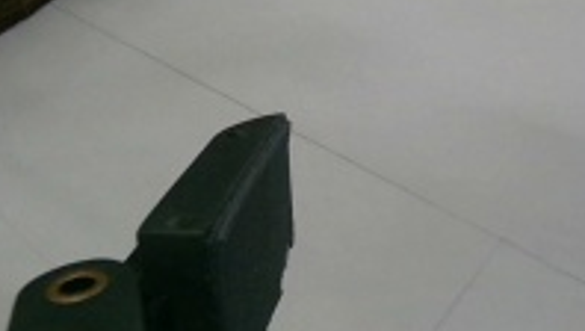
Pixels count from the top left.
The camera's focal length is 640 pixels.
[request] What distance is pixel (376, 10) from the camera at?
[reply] 29 centimeters
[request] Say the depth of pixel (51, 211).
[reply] 27 centimeters
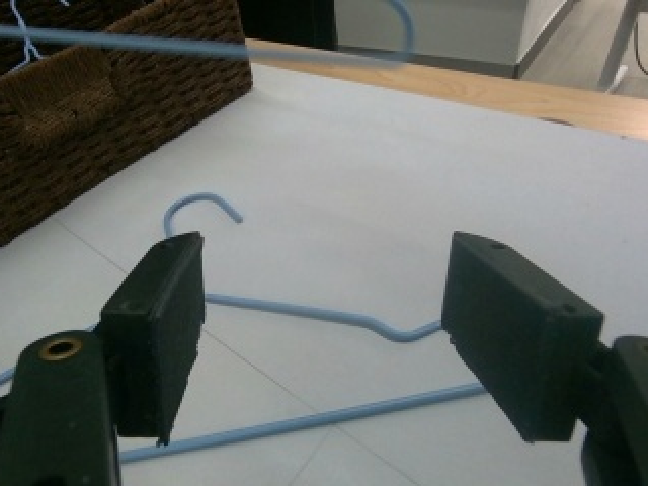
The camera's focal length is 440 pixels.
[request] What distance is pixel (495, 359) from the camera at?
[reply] 9 centimeters
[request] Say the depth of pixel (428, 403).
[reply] 21 centimeters
